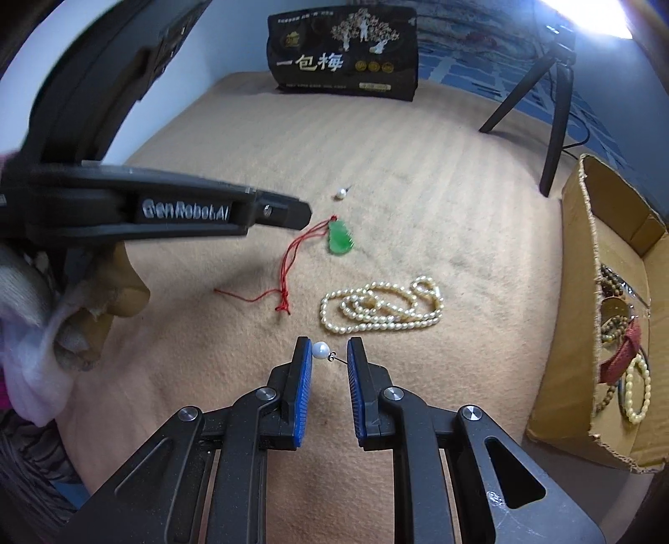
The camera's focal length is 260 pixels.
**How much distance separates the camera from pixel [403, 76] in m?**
approx. 0.268 meters

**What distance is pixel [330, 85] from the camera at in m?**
approx. 0.318 meters

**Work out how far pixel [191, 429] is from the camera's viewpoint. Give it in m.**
approx. 0.057 meters

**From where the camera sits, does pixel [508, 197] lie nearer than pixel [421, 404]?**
no

